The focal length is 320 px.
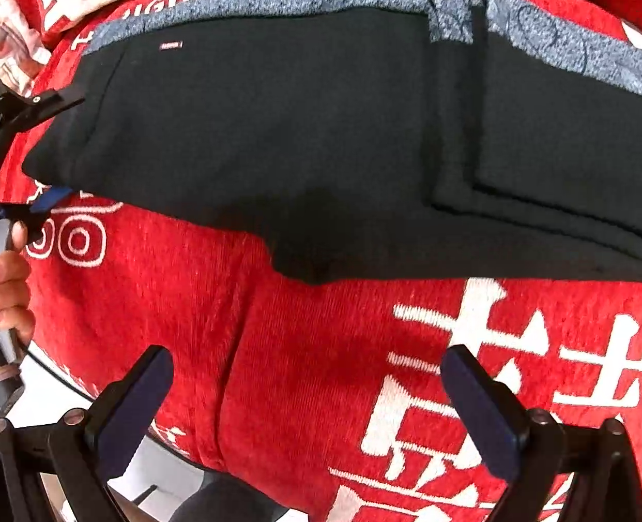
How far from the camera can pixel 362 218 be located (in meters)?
0.160

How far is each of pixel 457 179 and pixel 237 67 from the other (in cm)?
16.0

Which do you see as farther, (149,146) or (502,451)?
(149,146)

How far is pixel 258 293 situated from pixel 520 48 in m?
0.211

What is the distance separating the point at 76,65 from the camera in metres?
0.245

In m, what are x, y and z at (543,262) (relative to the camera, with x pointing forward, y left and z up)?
(0.133, -0.113, -0.001)

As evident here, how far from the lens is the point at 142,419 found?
0.083 metres

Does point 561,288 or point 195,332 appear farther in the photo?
point 195,332

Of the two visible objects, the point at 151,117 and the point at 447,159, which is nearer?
the point at 447,159

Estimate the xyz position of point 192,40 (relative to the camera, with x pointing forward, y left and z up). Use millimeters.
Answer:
(186, 97, 169)

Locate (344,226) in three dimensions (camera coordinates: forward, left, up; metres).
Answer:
(0.162, -0.012, 0.017)

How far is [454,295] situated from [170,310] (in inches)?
7.37

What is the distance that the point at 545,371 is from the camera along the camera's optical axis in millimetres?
137

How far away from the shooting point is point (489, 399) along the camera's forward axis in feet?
0.248

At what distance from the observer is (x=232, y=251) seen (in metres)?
0.206

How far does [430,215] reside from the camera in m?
0.147

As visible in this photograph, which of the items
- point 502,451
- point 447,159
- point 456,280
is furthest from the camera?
point 456,280

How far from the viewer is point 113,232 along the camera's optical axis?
8.46 inches

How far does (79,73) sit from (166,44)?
12.4 centimetres

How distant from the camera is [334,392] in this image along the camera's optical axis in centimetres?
17.3

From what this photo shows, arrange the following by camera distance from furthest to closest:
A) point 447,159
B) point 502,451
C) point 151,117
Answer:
point 151,117
point 447,159
point 502,451

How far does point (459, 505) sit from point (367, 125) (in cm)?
24.6

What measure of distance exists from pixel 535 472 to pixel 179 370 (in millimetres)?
230
